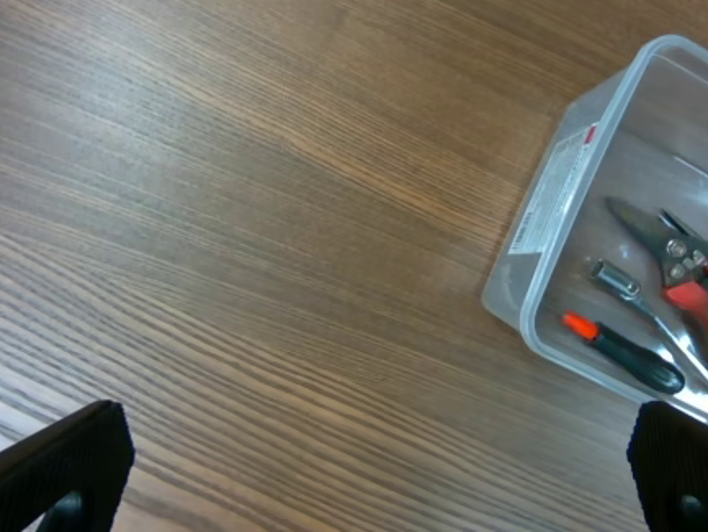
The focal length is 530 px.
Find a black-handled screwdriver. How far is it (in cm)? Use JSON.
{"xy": [651, 369], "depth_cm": 36.2}
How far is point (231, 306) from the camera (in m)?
0.338
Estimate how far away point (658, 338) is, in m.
0.385
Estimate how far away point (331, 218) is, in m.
0.348
